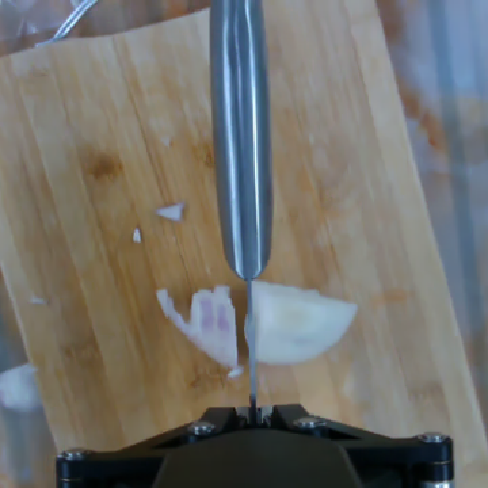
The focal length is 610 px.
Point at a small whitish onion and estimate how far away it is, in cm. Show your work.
Location: (304, 319)
Edges: (293, 363), (306, 290)
Size in the image = sqrt((306 - 293)^2 + (363 - 290)^2) = 74 px
Real size ≈ 4.2 cm
Depth = focal length * real size / size in the image = 610 * 4.2 / 74 = 34.6 cm
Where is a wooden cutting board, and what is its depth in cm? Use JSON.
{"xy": [82, 113], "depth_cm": 33.4}
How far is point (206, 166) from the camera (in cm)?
33.9
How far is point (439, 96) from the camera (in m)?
0.360
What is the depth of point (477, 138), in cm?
36.3
